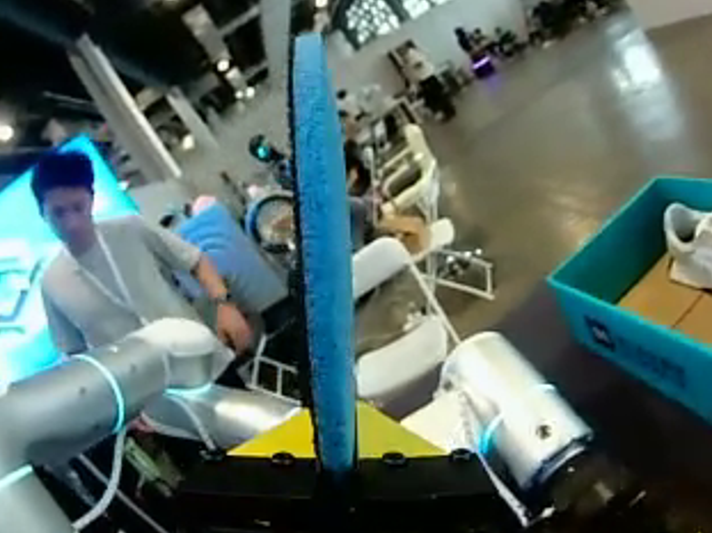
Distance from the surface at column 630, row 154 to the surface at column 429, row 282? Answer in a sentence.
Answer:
Between the surface at column 429, row 282 and the surface at column 630, row 154, the distance is 1.68 meters.
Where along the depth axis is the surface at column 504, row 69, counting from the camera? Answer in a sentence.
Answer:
From the look of it, the surface at column 504, row 69 is 6.88 meters from the camera.
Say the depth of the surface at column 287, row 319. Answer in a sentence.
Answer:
The depth at the surface at column 287, row 319 is 3.55 meters.
